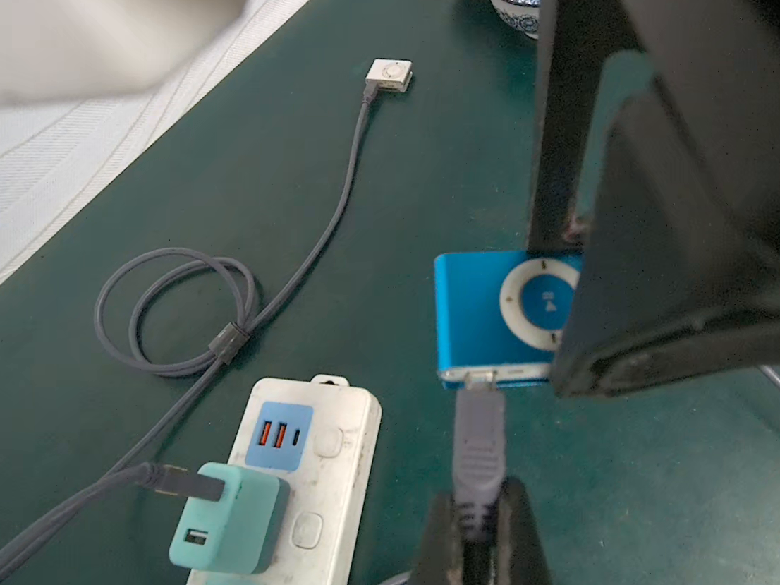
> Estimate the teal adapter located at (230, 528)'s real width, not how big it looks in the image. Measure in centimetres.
about 4.6 cm
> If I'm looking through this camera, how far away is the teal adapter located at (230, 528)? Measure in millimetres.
about 213 mm
